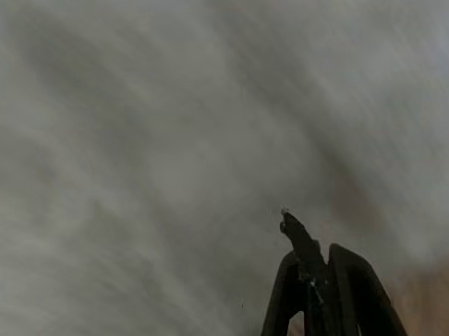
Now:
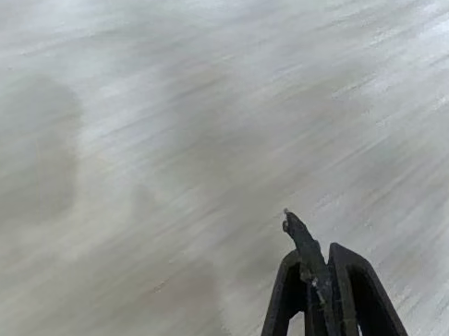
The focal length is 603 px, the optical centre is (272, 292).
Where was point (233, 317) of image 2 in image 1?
[269, 139]
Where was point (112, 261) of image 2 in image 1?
[178, 84]
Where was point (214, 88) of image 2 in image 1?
out of view
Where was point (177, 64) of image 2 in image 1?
out of view
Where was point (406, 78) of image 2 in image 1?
out of view
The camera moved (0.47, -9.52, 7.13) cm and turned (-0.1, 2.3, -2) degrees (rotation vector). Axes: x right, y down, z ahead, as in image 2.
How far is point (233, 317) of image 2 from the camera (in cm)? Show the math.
Match in image 1: (269, 139)
Lens distortion: small
Without the rotation = (269, 139) rotated by (0.1, -2.3, 2) degrees = (250, 137)
Disparity in y = 137 - 317 = -180 px
Pixels from centre = 137 - 292 = -155 px
Depth = (focal length * move down - pixels from centre * move ahead) / disparity = (603 * (-9.52) - (-155) * 7.13) / (-180) = (-5740.56 - (-1105.15)) / (-180) = -4635.41 / (-180) = 25.8 cm
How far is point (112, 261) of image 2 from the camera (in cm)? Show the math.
Match in image 1: (178, 84)
Lens distortion: small
Without the rotation = (178, 84) rotated by (0.1, -2.3, 2) degrees = (160, 78)
Disparity in y = 78 - 261 = -183 px
Pixels from centre = 78 - 292 = -214 px
Depth = (focal length * move down - pixels from centre * move ahead) / disparity = (603 * (-9.52) - (-214) * 7.13) / (-183) = (-5740.56 - (-1525.82)) / (-183) = -4214.74 / (-183) = 23.0 cm
